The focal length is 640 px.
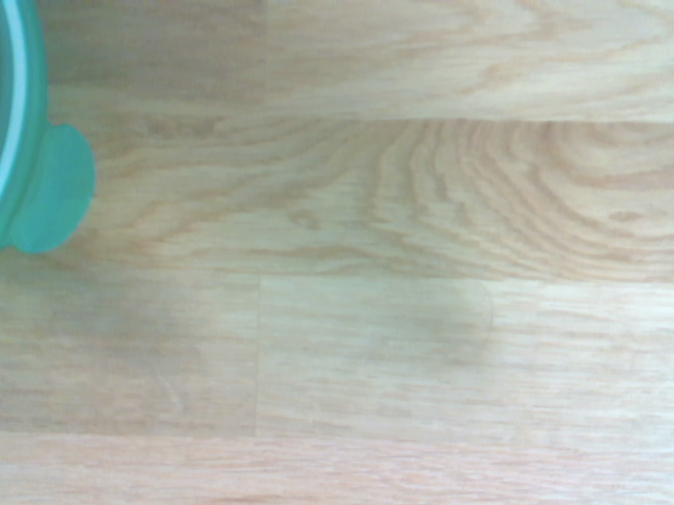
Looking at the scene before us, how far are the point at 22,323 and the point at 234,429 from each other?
0.242 feet

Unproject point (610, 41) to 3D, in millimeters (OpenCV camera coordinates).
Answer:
(84, -64, 200)

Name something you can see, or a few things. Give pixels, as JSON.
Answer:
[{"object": "lid", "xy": [37, 180]}]

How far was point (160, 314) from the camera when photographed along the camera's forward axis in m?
0.200

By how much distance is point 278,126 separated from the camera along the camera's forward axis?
201 mm

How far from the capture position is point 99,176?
0.661 ft

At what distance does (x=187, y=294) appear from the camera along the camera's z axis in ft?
0.656

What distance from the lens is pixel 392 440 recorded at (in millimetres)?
197

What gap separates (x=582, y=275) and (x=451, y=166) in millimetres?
52

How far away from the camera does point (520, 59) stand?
0.657ft

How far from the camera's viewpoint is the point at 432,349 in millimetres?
198

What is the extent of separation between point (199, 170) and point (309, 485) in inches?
4.06

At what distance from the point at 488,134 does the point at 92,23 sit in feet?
0.424

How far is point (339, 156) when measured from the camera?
0.657 ft

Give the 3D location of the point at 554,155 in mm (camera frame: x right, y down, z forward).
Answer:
(67, -28, 199)
